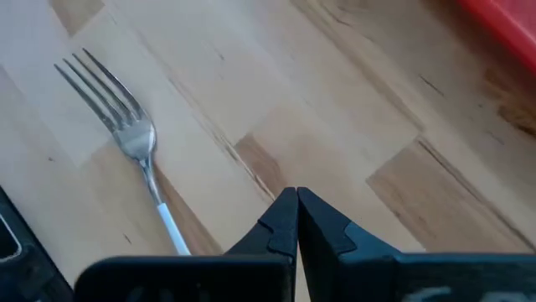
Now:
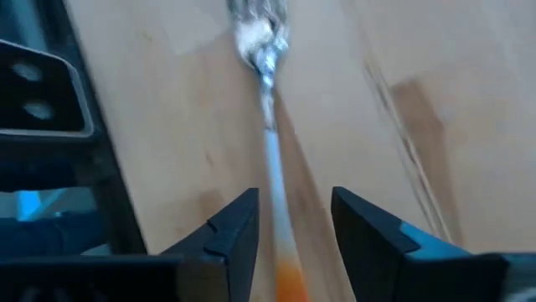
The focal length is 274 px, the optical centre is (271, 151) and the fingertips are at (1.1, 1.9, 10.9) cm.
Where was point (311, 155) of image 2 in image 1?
[197, 208]
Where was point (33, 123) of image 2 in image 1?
out of view
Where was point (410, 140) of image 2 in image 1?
[259, 177]
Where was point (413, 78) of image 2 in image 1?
[247, 134]
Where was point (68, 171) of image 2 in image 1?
[14, 292]
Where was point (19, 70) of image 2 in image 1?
out of view
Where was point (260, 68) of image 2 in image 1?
[138, 156]
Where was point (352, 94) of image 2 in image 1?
[210, 157]
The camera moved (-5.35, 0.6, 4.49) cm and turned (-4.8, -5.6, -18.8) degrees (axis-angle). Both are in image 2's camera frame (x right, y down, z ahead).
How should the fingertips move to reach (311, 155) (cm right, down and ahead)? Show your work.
Match in image 1: (197, 208)
Lens distortion: small
Without the rotation = (197, 208) rotated by (4.8, 5.6, 18.8) degrees = (215, 162)
Parallax in x = 215 − 311 = -96 px
Pixels from centre = 215 − 271 = -56 px
Depth = (focal length × move right − pixels from centre × move ahead) ÷ parallax = (274 × (-5.35) − (-56) × 4.49) ÷ (-96) = (-1465.9 − (-251.44)) ÷ (-96) = -1214.46 ÷ (-96) = 12.7 cm
Right of the camera = (x − centre x) × depth ÷ focal length = (311 − 271) × 12.7 ÷ 274 = 1.9 cm
Down from the camera = (y − centre y) × depth ÷ focal length = (155 − 151) × 12.7 ÷ 274 = 0.2 cm
From the fingertips = (right, down, depth) − fingertips = (1.9, 0.2, 12.7) − (1.1, 1.9, 10.9) = (0.8, -1.7, 1.8) cm
Between the fingers? no
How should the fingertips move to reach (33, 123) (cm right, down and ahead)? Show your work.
Match in image 1: out of view, so can't triangulate
Estimated depth ≈ 11.8 cm
Right of the camera ≈ -10.4 cm
Down from the camera ≈ -1.2 cm
From the fingertips = (right, down, depth) − fingertips = (-10.4, -1.2, 11.8) − (1.1, 1.9, 10.9) = (-11.5, -3.1, 0.9) cm
Between the fingers? no
